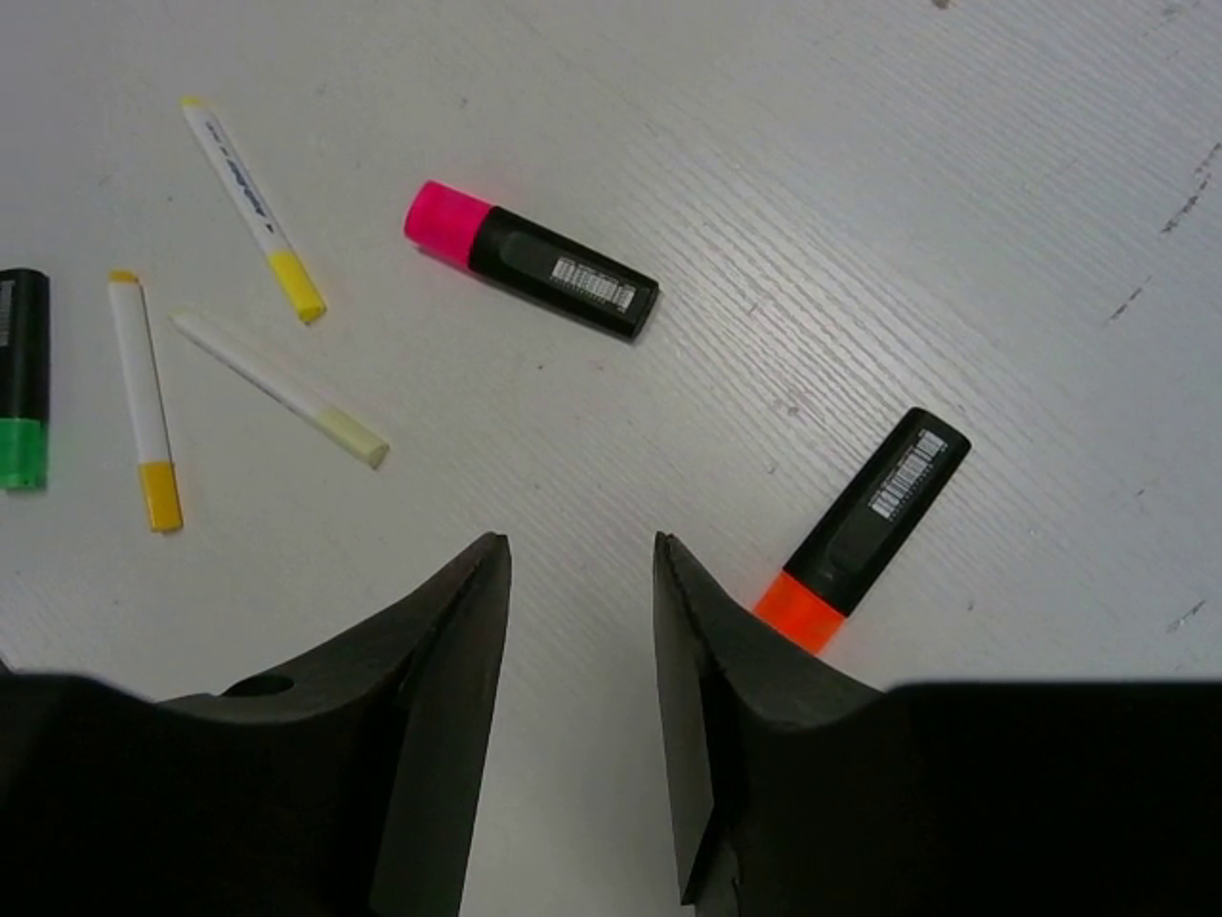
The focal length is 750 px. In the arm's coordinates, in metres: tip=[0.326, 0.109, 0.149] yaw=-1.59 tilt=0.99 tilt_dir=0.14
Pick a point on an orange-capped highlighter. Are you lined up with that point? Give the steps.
Orange-capped highlighter: pixel (825, 581)
Where the gripper would land if it went straight down: (678, 545)
Error right in the image ≈ 0.052 m
Error up in the image ≈ -0.011 m
Image right, in the arm's axes = (cos(yaw), sin(yaw)) = (cos(-1.59), sin(-1.59)) = (-0.019, -1.000)
Image up, in the arm's axes = (-sin(yaw), cos(yaw)) = (1.000, -0.019)
Move = error right * image right + error up * image up = 0.052 * (-0.019, -1.000) + (-0.011) * (1.000, -0.019) = (-0.012, -0.052) m
New position = tip + move = (0.326, 0.109) + (-0.012, -0.052) = (0.314, 0.057) m
Length of the move = sqrt((-0.012)^2 + (-0.052)^2) = 0.053 m
Lined up (within 0.02 m)? 0.053 >= 0.02, so no
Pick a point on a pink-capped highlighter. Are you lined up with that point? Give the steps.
Pink-capped highlighter: pixel (451, 224)
Where the gripper would land if it went straight down: (678, 545)
Error right in the image ≈ -0.087 m
Error up in the image ≈ 0.124 m
Image right, in the arm's axes = (cos(yaw), sin(yaw)) = (cos(-1.59), sin(-1.59)) = (-0.019, -1.000)
Image up, in the arm's axes = (-sin(yaw), cos(yaw)) = (1.000, -0.019)
Move = error right * image right + error up * image up = -0.087 * (-0.019, -1.000) + 0.124 * (1.000, -0.019) = (0.126, 0.085) m
New position = tip + move = (0.326, 0.109) + (0.126, 0.085) = (0.452, 0.194) m
Length of the move = sqrt(0.126^2 + 0.085^2) = 0.152 m
Lined up (within 0.02 m)? 0.152 >= 0.02, so no
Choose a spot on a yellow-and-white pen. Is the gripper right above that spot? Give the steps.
Yellow-and-white pen: pixel (287, 266)
Where the gripper would land if it went straight down: (678, 545)
Error right in the image ≈ -0.171 m
Error up in the image ≈ 0.119 m
Image right, in the arm's axes = (cos(yaw), sin(yaw)) = (cos(-1.59), sin(-1.59)) = (-0.019, -1.000)
Image up, in the arm's axes = (-sin(yaw), cos(yaw)) = (1.000, -0.019)
Move = error right * image right + error up * image up = -0.171 * (-0.019, -1.000) + 0.119 * (1.000, -0.019) = (0.122, 0.169) m
New position = tip + move = (0.326, 0.109) + (0.122, 0.169) = (0.448, 0.278) m
Length of the move = sqrt(0.122^2 + 0.169^2) = 0.208 m
Lined up (within 0.02 m)? 0.208 >= 0.02, so no
